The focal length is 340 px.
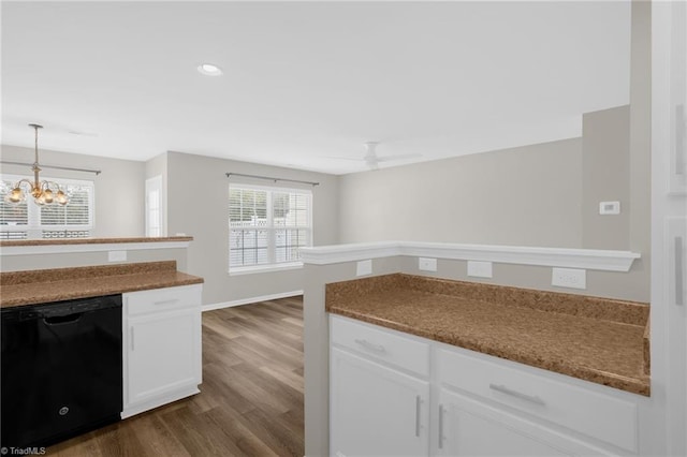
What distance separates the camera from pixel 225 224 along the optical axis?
5555 mm

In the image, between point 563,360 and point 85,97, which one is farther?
point 85,97

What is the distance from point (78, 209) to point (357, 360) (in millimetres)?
5554

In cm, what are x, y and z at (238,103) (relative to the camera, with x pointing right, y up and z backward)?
(-94, 113, -302)

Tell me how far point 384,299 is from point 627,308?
1.06 meters

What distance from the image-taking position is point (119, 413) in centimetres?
231

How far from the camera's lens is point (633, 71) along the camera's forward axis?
1484mm

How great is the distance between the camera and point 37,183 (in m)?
3.55

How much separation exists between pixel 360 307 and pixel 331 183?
5692 mm

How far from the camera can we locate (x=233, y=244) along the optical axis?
5.79 m

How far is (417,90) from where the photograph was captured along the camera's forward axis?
275 centimetres

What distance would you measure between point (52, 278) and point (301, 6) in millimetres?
2541

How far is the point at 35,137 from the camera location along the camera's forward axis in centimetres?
400

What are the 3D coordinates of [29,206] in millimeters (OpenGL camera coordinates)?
(-4487, 314, -4797)

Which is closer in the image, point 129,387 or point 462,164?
point 129,387

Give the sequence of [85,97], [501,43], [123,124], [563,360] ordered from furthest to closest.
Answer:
[123,124] → [85,97] → [501,43] → [563,360]

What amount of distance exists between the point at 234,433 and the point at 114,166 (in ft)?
16.6

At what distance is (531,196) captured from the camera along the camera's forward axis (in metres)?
4.62

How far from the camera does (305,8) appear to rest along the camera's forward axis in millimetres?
1725

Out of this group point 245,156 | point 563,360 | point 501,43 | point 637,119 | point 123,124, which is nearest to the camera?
point 563,360

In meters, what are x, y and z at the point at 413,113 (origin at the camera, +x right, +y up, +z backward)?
(0.69, 1.14, -3.30)

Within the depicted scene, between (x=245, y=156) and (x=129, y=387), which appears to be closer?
(x=129, y=387)

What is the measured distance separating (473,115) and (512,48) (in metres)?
1.28
